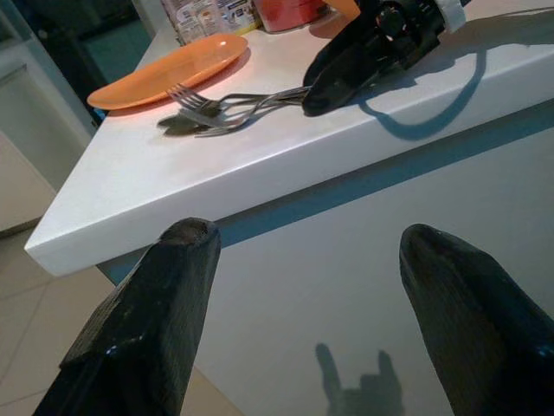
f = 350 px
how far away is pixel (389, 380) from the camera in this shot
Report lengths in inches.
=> 19.7
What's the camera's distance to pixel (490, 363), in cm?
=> 6.2
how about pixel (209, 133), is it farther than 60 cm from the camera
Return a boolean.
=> False
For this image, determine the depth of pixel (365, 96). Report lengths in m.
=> 0.256
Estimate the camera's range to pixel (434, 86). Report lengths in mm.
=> 235
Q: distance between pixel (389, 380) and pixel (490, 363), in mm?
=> 505
